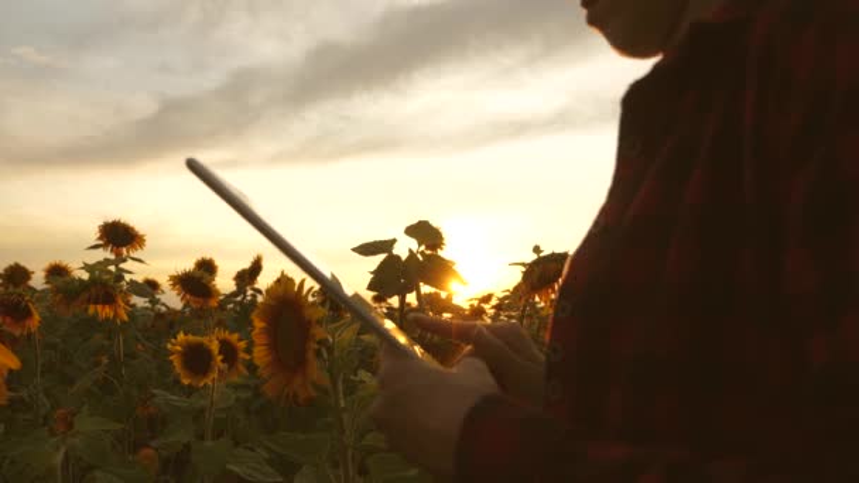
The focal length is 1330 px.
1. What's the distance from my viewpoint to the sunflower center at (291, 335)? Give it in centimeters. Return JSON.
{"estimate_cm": 175.4}
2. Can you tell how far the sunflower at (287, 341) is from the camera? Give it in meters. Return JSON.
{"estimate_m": 1.764}
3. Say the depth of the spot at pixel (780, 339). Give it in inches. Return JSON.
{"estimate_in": 43.1}
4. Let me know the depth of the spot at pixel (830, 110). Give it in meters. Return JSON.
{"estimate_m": 1.069}
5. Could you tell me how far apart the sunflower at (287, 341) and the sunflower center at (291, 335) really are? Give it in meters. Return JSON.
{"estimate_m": 0.015}
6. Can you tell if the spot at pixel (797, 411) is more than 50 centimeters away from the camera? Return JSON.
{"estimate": true}
